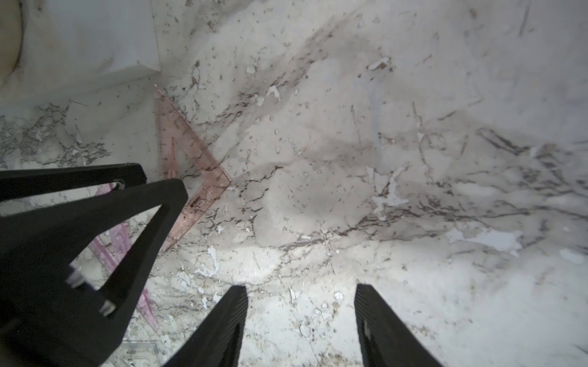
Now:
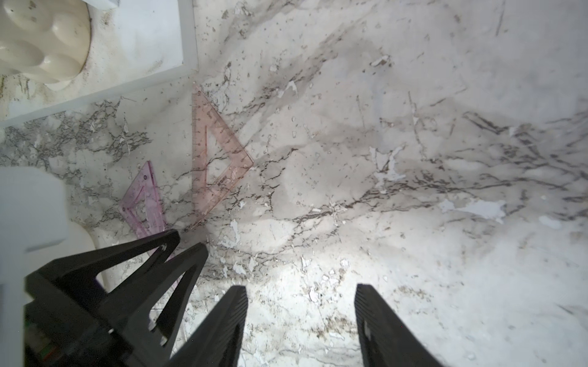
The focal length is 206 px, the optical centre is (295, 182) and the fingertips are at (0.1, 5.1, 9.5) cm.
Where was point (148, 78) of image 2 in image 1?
[99, 78]
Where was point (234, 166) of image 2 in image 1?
[208, 186]
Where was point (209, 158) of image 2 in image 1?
[178, 175]
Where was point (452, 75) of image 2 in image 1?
[465, 83]
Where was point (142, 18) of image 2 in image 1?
[84, 3]
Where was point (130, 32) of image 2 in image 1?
[69, 21]
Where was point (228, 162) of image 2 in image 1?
[201, 181]
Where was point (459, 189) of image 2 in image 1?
[469, 217]
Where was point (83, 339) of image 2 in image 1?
out of view
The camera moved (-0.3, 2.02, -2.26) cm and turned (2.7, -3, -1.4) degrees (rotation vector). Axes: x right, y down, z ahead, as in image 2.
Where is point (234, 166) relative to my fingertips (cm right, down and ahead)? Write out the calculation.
In image 1: (208, 186)
Lens distortion: small, but non-square pixels can throw off triangulation
Estimated depth ≈ 17.2 cm
Right of the camera = (x - centre x) × depth / focal length = (234 - 295) × 17.2 / 206 = -5.1 cm
Down from the camera = (y - centre y) × depth / focal length = (166 - 182) × 17.2 / 206 = -1.3 cm
Offset = (right, down, depth) - fingertips = (-5.1, -1.3, 17.2) - (0.1, 5.1, 9.5) = (-5.2, -6.4, 7.7) cm
Is that point where the fingertips would close? no
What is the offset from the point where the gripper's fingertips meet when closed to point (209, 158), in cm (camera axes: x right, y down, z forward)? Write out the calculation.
In image 1: (178, 175)
Lens distortion: small
Corrected for the turn = (178, 175) rotated by (-2.7, 3, 1.4) degrees = (192, 182)
Shift in y = 182 - 158 = 24 px
Pixels from centre = 182 - 182 = 0 px
Depth = (focal length × move down - pixels from centre × move ahead) / shift = (206 × 2.02 - 0 × (-2.26)) / 24 = (416.12 - 0) / 24 = 416.12 / 24 = 17.3 cm
Right of the camera = (x - centre x) × depth / focal length = (209 - 295) × 17.3 / 206 = -7.2 cm
Down from the camera = (y - centre y) × depth / focal length = (158 - 182) × 17.3 / 206 = -2.0 cm
Offset = (right, down, depth) - fingertips = (-7.2, -2.0, 17.3) - (0.1, 5.1, 9.5) = (-7.3, -7.1, 7.8) cm
Is that point where the fingertips would close? no
